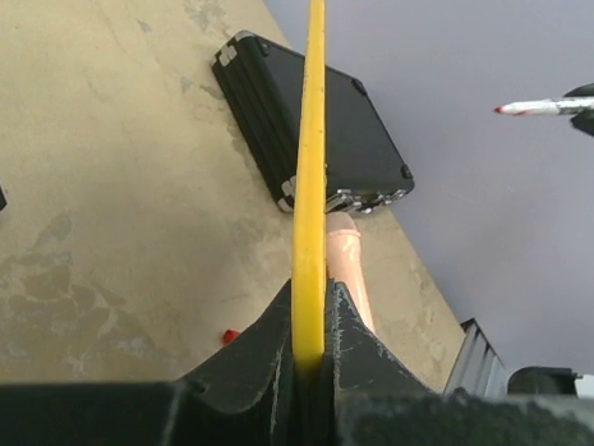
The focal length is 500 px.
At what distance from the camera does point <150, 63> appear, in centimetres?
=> 50 centimetres
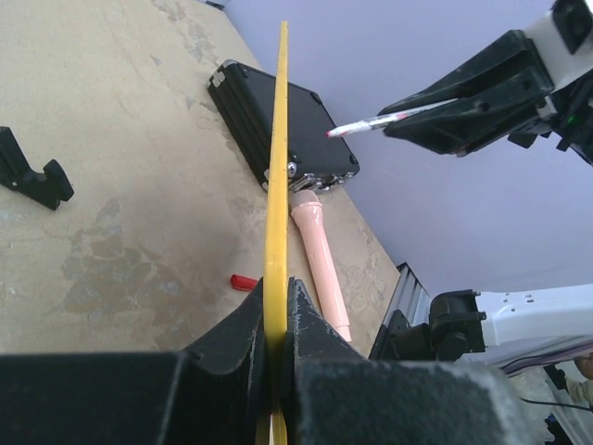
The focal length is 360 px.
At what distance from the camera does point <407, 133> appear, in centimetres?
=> 32 centimetres
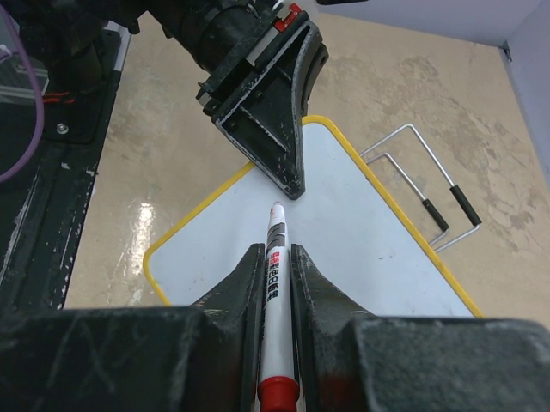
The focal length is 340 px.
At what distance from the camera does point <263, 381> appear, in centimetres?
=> 8 centimetres
